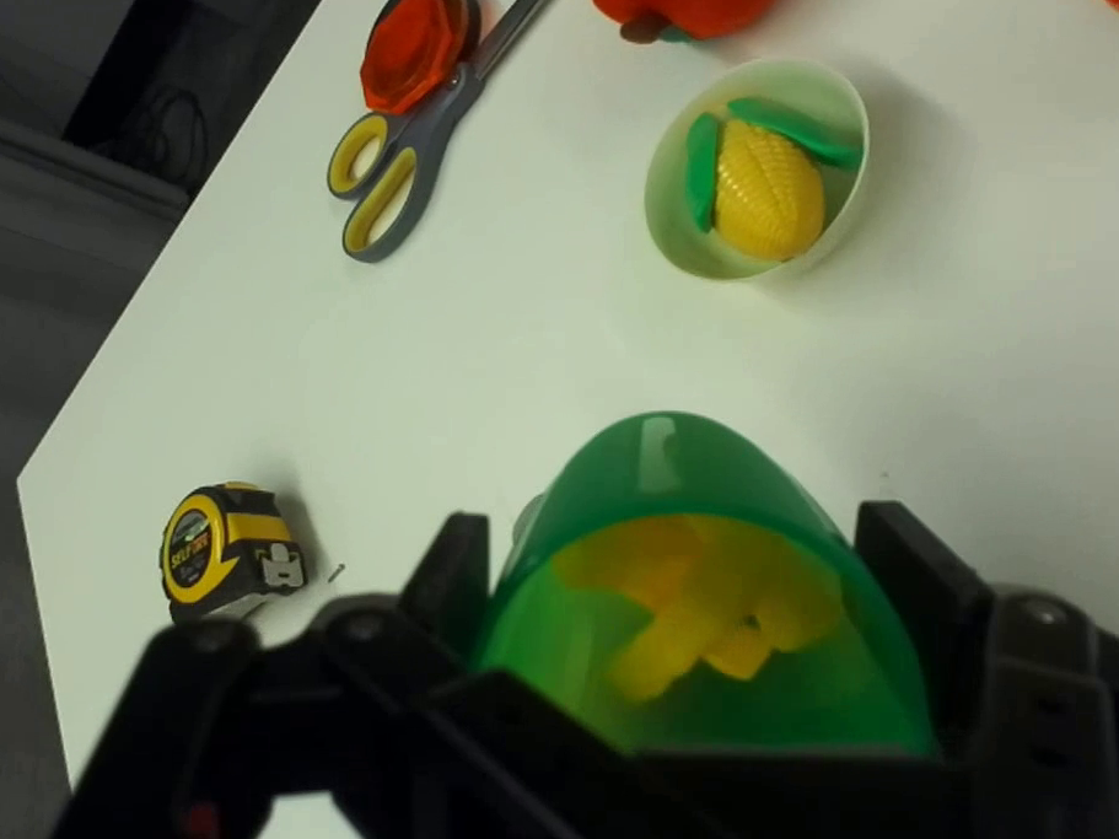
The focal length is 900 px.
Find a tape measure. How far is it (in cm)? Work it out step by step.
Pixel: (230, 548)
Opposite edges: (159, 560), (290, 533)
Size in the image = √((290 − 159)² + (560 − 533)²) = 134 px
True size ≈ 7.4 cm
Distance from the camera = focal length × true size ÷ size in the image = 900 × 7.4 ÷ 134 = 49.7 cm
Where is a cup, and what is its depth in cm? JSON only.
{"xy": [665, 464], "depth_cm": 15.5}
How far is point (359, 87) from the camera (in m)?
0.540
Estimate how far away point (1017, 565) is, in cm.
26.4
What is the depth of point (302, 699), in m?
0.109
